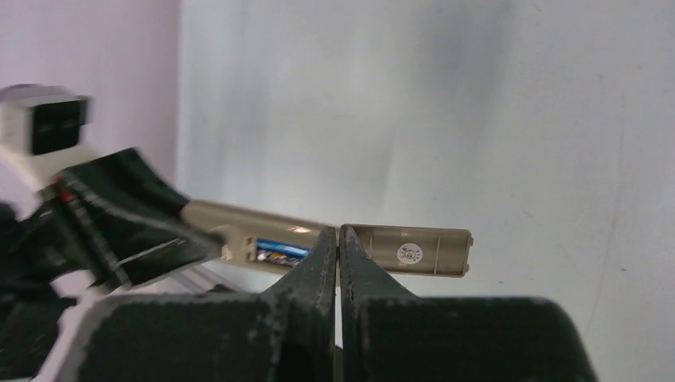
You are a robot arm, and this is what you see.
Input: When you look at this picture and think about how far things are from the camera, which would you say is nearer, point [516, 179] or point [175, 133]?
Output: Point [516, 179]
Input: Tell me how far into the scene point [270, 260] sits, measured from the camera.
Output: 10.1 in
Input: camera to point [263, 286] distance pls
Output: 21.9 in
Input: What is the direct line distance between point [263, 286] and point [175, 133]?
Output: 13.7 in
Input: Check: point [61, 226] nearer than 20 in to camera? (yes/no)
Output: Yes
